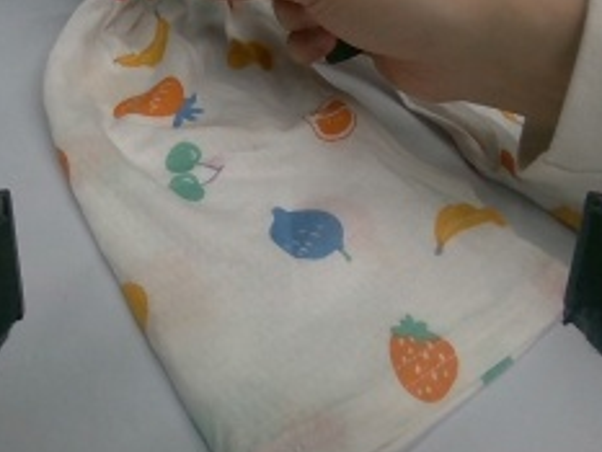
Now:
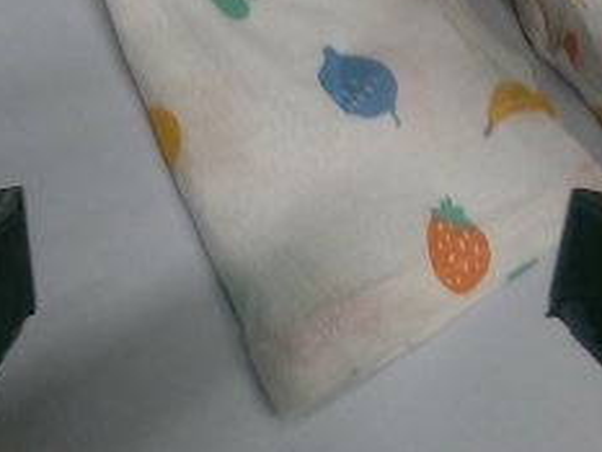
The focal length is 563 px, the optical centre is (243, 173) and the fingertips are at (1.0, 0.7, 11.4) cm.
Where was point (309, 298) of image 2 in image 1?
[273, 423]
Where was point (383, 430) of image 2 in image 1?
out of view
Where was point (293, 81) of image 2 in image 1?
[246, 241]
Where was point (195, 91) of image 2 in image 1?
[159, 265]
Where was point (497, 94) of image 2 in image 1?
[442, 216]
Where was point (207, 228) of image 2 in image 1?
[176, 373]
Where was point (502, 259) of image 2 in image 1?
[472, 363]
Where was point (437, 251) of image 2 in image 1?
[402, 365]
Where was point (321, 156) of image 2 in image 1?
[278, 298]
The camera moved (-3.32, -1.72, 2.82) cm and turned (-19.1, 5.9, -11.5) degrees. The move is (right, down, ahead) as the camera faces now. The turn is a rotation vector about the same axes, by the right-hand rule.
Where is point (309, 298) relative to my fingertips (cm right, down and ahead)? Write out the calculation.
Same point in image 1: (273, 423)
Lens distortion: small
With the camera's turn undone = (273, 423) rotated by (19.1, -5.9, 11.5) degrees = (186, 217)
Disparity in x = 186 - 309 = -123 px
Pixels from centre = 186 - 243 = -57 px
Depth = (focal length · move right - pixels from centre · move ahead) / disparity = (563 · (-3.32) - (-57) · 2.82) / (-123) = (-1869.16 - (-160.74)) / (-123) = -1708.42 / (-123) = 13.9 cm
Right of the camera = (x - centre x) · depth / focal length = (309 - 243) · 13.9 / 563 = 1.6 cm
Down from the camera = (y - centre y) · depth / focal length = (298 - 173) · 13.9 / 563 = 3.1 cm
Offset = (right, down, depth) - fingertips = (1.6, 3.1, 13.9) - (1.0, 0.7, 11.4) = (0.6, 2.4, 2.5) cm
Is that point where the fingertips would close? no
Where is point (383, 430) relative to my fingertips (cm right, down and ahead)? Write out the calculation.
Same point in image 1: out of view, so can't triangulate
Depth ≈ 13.7 cm
Right of the camera = (x - centre x) · depth / focal length = (383 - 243) · 13.7 / 563 = 3.4 cm
Down from the camera = (y - centre y) · depth / focal length = (430 - 173) · 13.7 / 563 = 6.3 cm
Offset = (right, down, depth) - fingertips = (3.4, 6.3, 13.7) - (1.0, 0.7, 11.4) = (2.4, 5.6, 2.3) cm
Is that point where the fingertips would close? no
